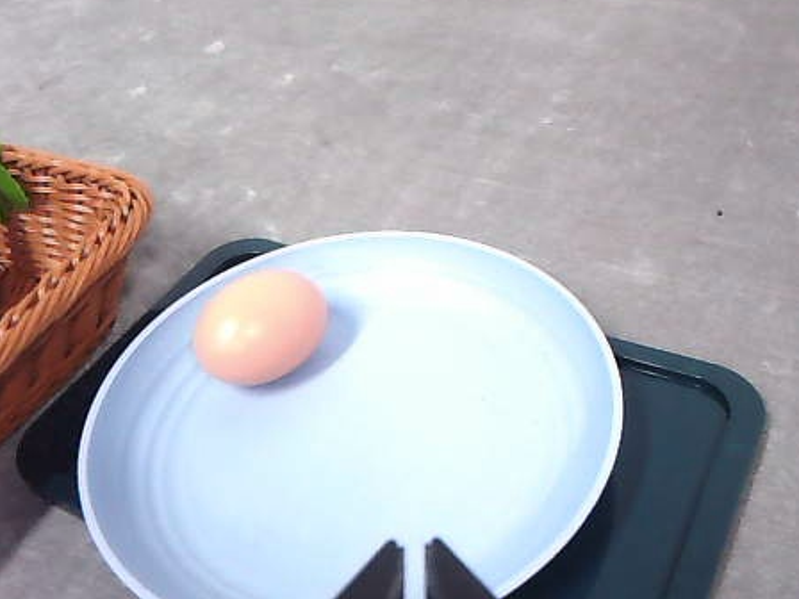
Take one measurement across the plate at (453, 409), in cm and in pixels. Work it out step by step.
Physical size ≈ 19.2 cm
Edge pixels: (78, 464), (622, 412)
Size in pixels = √((622 − 78)² + (464 − 412)²) = 546 px
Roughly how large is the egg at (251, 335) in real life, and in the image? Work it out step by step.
Physical size ≈ 5.5 cm
Edge pixels: (213, 374), (308, 280)
Size in pixels = √((308 − 213)² + (374 − 280)²) = 134 px
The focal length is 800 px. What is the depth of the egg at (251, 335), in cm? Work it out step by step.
Distance = focal length × physical size ÷ size in pixels = 800 × 5.5 ÷ 134 = 32.8 cm
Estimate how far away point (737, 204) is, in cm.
39.6
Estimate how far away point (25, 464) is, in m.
0.325
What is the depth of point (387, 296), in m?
0.358
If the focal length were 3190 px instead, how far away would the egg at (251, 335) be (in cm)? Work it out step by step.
Distance = focal length × physical size ÷ size in pixels = 3190 × 5.5 ÷ 134 = 130.9 cm
